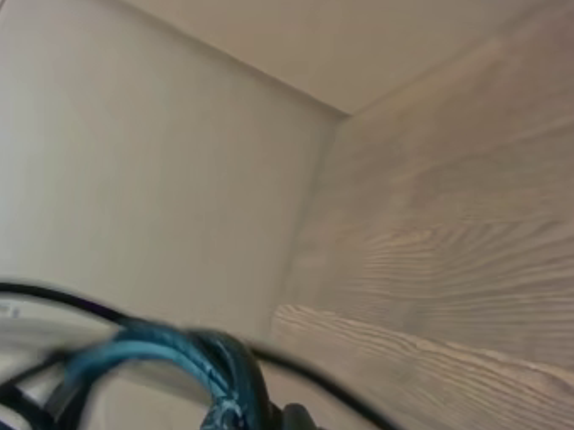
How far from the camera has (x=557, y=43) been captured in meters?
0.555

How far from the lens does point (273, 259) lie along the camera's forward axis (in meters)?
1.065

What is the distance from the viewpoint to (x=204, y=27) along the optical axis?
0.931 meters

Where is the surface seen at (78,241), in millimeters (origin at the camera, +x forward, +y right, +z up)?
(947, -362, -46)

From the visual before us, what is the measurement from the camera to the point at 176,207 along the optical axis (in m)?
1.008

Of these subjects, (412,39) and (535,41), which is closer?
(535,41)

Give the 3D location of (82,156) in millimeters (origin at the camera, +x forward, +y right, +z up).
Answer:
(964, -361, 102)

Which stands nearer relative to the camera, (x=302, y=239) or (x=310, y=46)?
(x=310, y=46)

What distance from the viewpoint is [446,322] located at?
1.798 feet

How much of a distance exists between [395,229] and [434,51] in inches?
9.87

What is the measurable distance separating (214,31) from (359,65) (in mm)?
253

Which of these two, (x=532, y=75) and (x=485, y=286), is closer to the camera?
(x=485, y=286)

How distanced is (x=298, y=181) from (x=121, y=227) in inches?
13.84

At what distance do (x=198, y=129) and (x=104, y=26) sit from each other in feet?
0.824

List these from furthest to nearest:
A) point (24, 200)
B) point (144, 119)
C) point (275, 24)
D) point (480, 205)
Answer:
point (144, 119)
point (24, 200)
point (275, 24)
point (480, 205)

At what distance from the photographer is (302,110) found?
3.638 ft

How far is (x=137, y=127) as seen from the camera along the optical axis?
39.33 inches

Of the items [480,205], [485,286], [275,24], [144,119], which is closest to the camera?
[485,286]

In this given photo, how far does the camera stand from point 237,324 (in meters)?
1.032

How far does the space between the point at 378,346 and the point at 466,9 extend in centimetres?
40.9

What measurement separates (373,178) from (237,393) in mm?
772

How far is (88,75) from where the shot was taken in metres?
0.982

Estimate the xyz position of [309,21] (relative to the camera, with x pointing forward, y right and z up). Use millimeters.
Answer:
(794, 31, 277)
